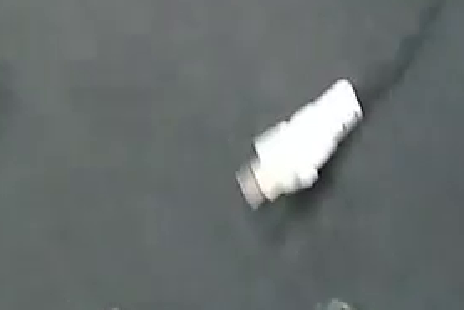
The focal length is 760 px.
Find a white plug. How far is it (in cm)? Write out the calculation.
Pixel: (292, 151)
Endpoints: (242, 189), (361, 108)
Span in pixels = √((361 - 242)² + (189 - 108)²) = 144 px
Actual span ≈ 5.3 cm
Distance = focal length × actual span / span in pixels = 760 × 5.3 / 144 = 28.0 cm
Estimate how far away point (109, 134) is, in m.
0.292
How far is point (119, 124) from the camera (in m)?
0.293
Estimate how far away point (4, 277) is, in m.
0.278
